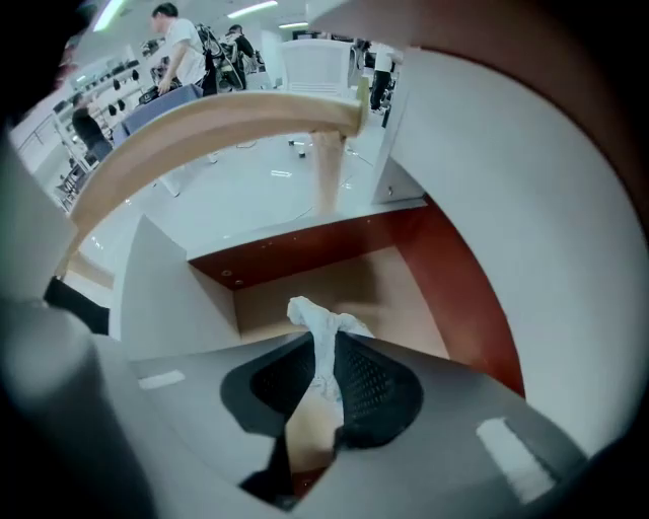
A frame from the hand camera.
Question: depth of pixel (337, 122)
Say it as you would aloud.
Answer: nine centimetres

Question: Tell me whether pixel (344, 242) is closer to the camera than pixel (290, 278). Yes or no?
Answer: yes

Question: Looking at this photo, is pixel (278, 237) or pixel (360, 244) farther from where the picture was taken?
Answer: pixel (360, 244)

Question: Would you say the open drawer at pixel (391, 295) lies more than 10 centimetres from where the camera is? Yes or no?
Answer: yes

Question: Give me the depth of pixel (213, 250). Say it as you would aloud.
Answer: thirteen centimetres

